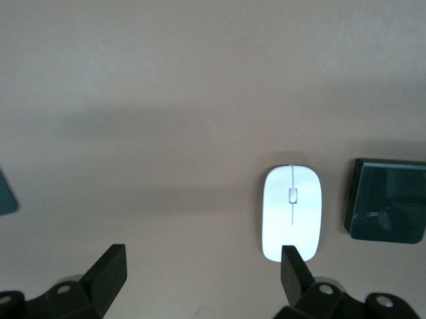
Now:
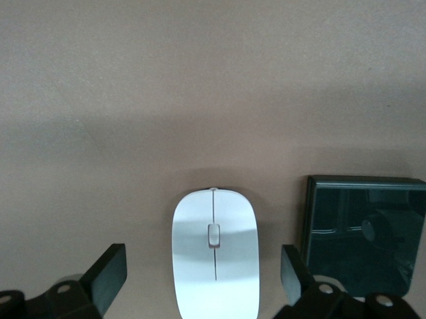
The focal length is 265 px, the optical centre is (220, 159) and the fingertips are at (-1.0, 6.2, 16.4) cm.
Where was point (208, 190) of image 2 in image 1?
[288, 165]
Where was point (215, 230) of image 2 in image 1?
[294, 192]
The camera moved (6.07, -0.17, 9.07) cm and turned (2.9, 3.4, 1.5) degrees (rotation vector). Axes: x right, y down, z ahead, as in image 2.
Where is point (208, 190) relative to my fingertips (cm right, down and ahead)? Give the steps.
In image 1: (288, 165)
Lens distortion: small
With the camera's turn undone = (288, 165) rotated by (-2.9, -3.4, -1.5) degrees = (272, 177)
Parallax in x = 272 - 208 = 64 px
Pixels from centre = 272 - 220 = 52 px
Depth = (focal length * move right - pixels from centre * move ahead) / parallax = (265 * 6.07 - 52 * 9.07) / 64 = (1608.55 - 471.64) / 64 = 1136.91 / 64 = 17.8 cm
Right of the camera = (x - centre x) * depth / focal length = (208 - 220) * 17.8 / 265 = -0.8 cm
Down from the camera = (y - centre y) * depth / focal length = (190 - 159) * 17.8 / 265 = 2.1 cm
From the fingertips = (right, down, depth) - fingertips = (-0.8, 2.1, 17.8) - (-1.0, 6.2, 16.4) = (0.2, -4.1, 1.4) cm
Would closing now pinch that exact spot? no
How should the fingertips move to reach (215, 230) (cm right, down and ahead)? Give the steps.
In image 1: (294, 192)
Lens distortion: small
With the camera's turn undone = (294, 192) rotated by (-2.9, -3.4, -1.5) degrees = (279, 203)
Parallax in x = 279 - 215 = 64 px
Pixels from centre = 279 - 220 = 59 px
Depth = (focal length * move right - pixels from centre * move ahead) / parallax = (265 * 6.07 - 59 * 9.07) / 64 = (1608.55 - 535.13) / 64 = 1073.42 / 64 = 16.8 cm
Right of the camera = (x - centre x) * depth / focal length = (215 - 220) * 16.8 / 265 = -0.3 cm
Down from the camera = (y - centre y) * depth / focal length = (230 - 159) * 16.8 / 265 = 4.5 cm
From the fingertips = (right, down, depth) - fingertips = (-0.3, 4.5, 16.8) - (-1.0, 6.2, 16.4) = (0.7, -1.7, 0.4) cm
Would closing now pinch that exact spot? maybe
